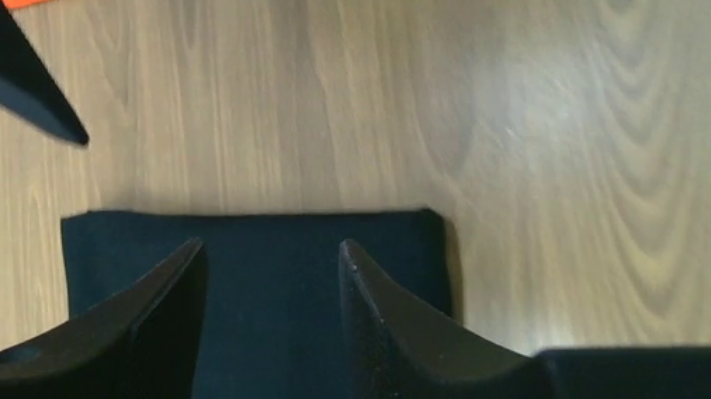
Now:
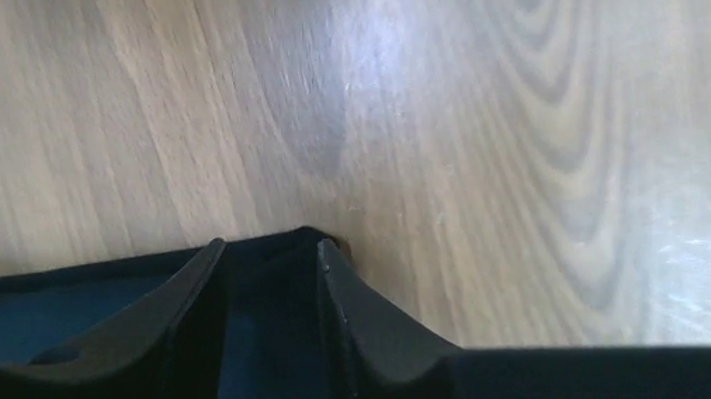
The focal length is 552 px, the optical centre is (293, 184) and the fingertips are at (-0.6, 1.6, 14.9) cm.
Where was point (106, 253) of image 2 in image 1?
[281, 208]
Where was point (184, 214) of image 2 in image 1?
[344, 189]
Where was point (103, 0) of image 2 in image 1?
[312, 30]
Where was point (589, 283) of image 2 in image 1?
[650, 289]
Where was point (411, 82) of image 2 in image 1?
[528, 114]
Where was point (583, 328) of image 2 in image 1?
[642, 325]
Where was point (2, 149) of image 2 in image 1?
[224, 126]
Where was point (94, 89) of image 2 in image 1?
[295, 92]
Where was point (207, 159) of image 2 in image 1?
[366, 151]
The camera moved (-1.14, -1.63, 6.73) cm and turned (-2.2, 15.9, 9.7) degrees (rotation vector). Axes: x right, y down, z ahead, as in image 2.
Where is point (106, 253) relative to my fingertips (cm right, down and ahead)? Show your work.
Same point in image 1: (281, 208)
Lens distortion: small
With the camera's turn undone = (281, 208) rotated by (2.2, -15.9, -9.7) degrees = (126, 203)
Shift in y = 203 - 253 = -50 px
Pixels from centre = 203 - 184 = 19 px
Depth = (focal length * move down - pixels from centre * move ahead) / shift = (552 * (-1.63) - 19 * 6.73) / (-50) = (-899.76 - 127.87) / (-50) = -1027.63 / (-50) = 20.6 cm
Right of the camera = (x - centre x) * depth / focal length = (106 - 293) * 20.6 / 552 = -7.0 cm
Down from the camera = (y - centre y) * depth / focal length = (253 - 184) * 20.6 / 552 = 2.6 cm
Offset = (right, down, depth) - fingertips = (-7.0, 2.6, 20.6) - (-0.6, 1.6, 14.9) = (-6.4, 1.0, 5.7) cm
Between the fingers? no
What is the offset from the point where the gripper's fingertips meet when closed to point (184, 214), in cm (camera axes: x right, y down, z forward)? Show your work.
Same point in image 1: (344, 189)
Lens distortion: small
With the camera's turn undone = (344, 189) rotated by (2.2, -15.9, -9.7) degrees = (188, 172)
Shift in y = 172 - 214 = -42 px
Pixels from centre = 172 - 184 = -12 px
Depth = (focal length * move down - pixels from centre * move ahead) / shift = (552 * (-1.63) - (-12) * 6.73) / (-42) = (-899.76 - (-80.76)) / (-42) = -819 / (-42) = 19.5 cm
Right of the camera = (x - centre x) * depth / focal length = (184 - 293) * 19.5 / 552 = -3.9 cm
Down from the camera = (y - centre y) * depth / focal length = (214 - 184) * 19.5 / 552 = 1.1 cm
Offset = (right, down, depth) - fingertips = (-3.9, 1.1, 19.5) - (-0.6, 1.6, 14.9) = (-3.3, -0.5, 4.6) cm
Between the fingers? no
